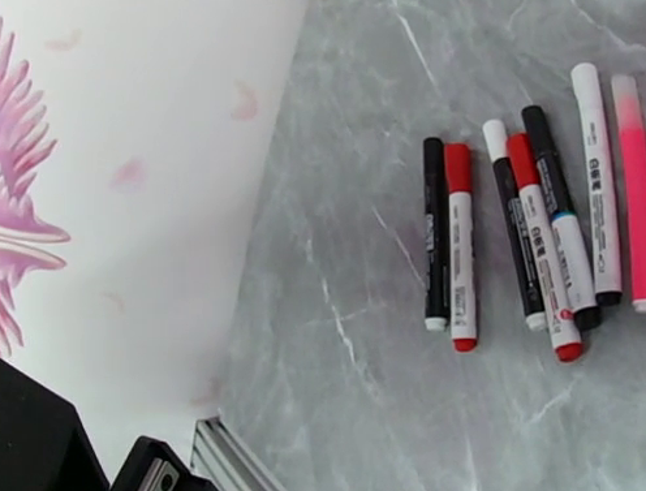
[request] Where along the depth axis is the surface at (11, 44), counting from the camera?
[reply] roughly 59.1 centimeters
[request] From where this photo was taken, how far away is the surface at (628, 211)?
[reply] roughly 25.3 centimeters
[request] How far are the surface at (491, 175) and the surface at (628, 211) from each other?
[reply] roughly 12.1 centimeters
